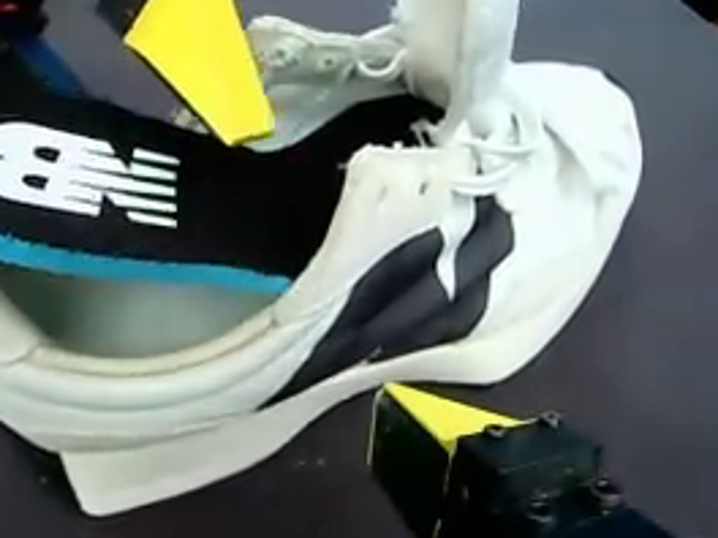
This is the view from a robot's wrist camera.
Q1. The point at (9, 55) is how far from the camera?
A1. 13.3 cm

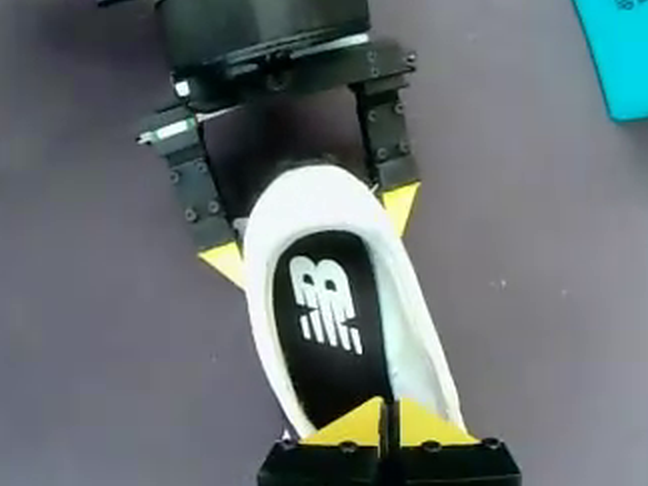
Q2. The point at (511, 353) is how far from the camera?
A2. 27.3 cm

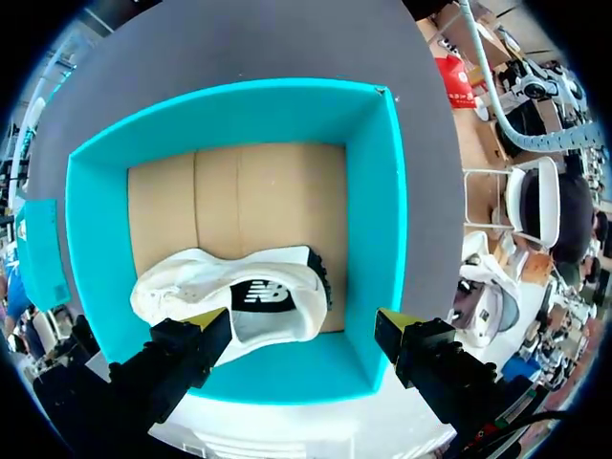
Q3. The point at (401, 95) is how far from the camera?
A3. 25.3 cm

